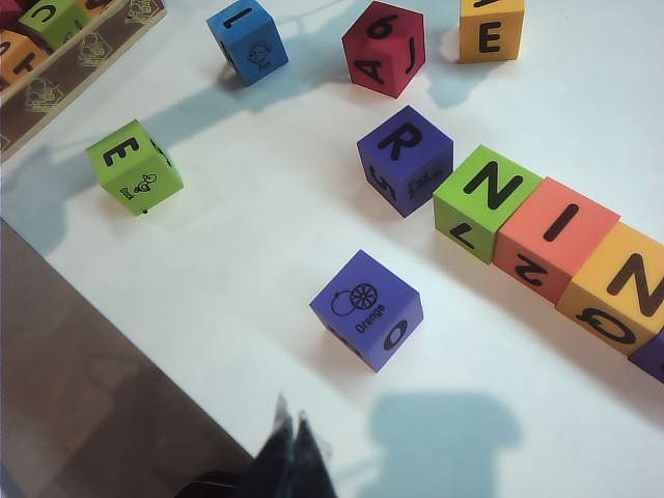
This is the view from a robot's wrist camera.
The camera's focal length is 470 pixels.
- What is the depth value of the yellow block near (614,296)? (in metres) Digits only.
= 0.273
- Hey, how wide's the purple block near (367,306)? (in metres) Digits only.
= 0.066
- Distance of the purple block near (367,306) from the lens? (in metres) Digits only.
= 0.301
